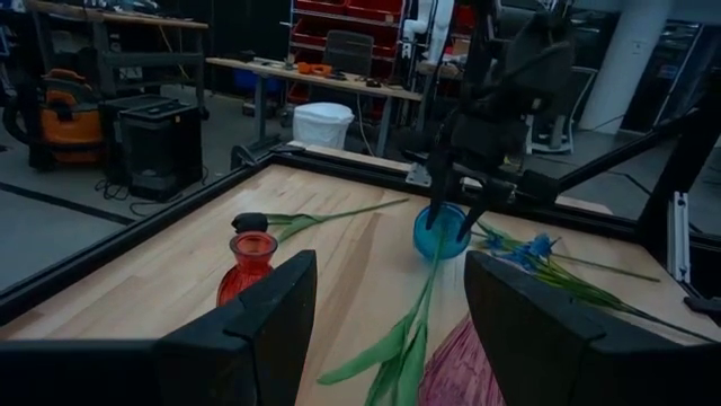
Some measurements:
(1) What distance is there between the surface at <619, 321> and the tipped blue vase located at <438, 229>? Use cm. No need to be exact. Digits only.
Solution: 37
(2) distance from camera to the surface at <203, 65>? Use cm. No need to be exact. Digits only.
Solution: 354
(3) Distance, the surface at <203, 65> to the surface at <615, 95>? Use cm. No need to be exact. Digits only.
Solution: 506
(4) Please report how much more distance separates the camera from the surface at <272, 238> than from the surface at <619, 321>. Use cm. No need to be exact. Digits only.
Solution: 24
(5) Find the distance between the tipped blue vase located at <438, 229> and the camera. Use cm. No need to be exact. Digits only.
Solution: 44
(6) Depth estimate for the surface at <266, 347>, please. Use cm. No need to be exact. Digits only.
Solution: 6
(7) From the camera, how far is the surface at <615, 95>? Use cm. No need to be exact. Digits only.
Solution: 478
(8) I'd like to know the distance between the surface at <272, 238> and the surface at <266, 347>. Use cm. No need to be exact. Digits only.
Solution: 25
